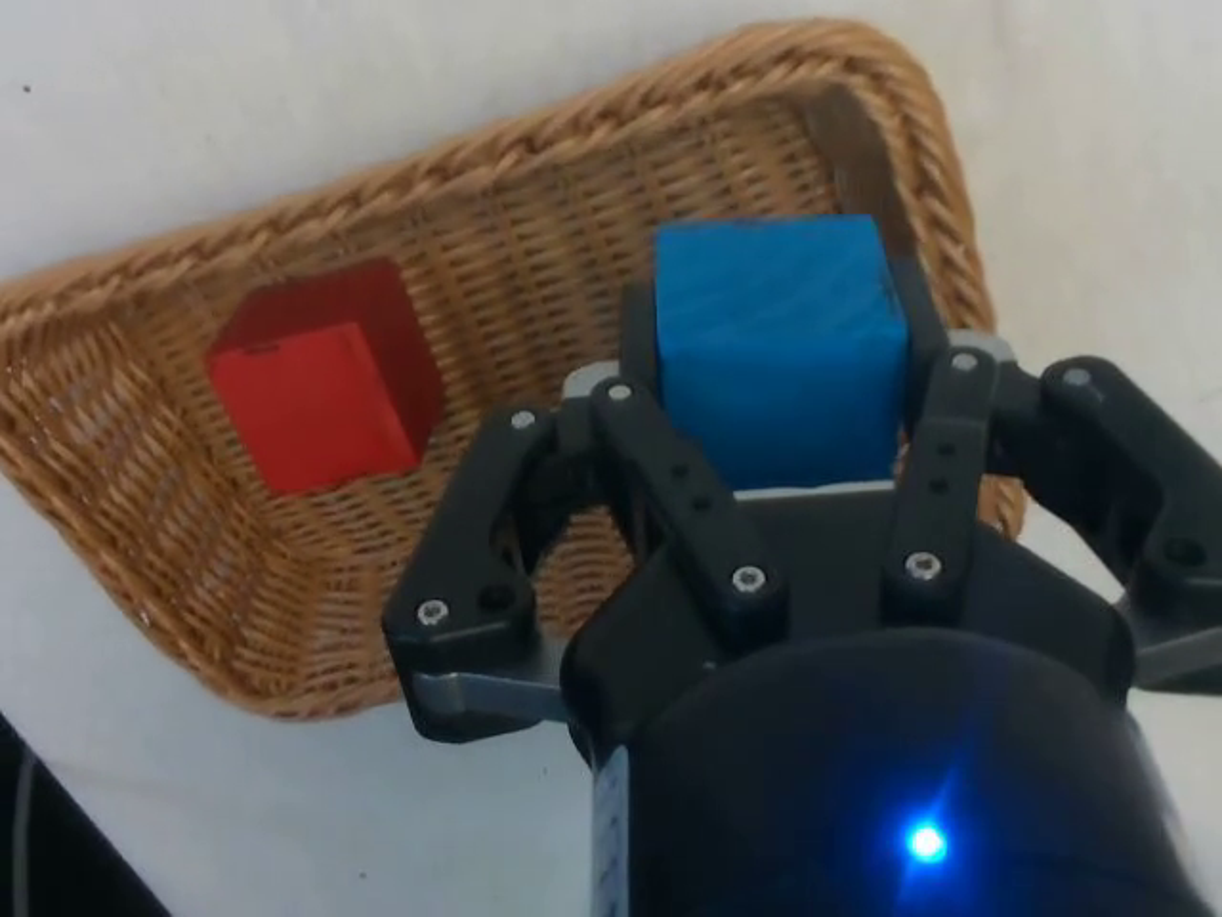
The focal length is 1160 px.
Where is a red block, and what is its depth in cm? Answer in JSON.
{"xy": [325, 377], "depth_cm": 33.5}
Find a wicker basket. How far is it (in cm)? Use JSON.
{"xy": [516, 228], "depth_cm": 36.2}
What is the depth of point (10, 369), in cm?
35.5
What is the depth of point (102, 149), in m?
0.370
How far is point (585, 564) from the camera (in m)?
0.423
